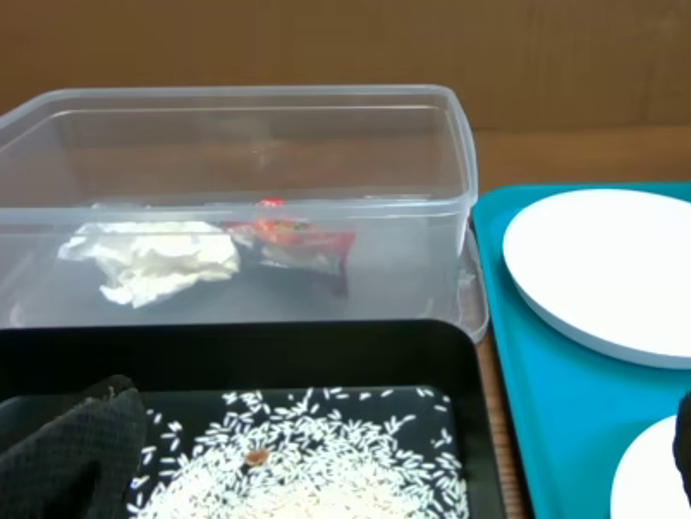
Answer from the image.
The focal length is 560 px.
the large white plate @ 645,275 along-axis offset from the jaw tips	0.255 meters
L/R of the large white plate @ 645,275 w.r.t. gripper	right
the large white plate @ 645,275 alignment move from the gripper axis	right 0.161 meters / down 0.137 meters
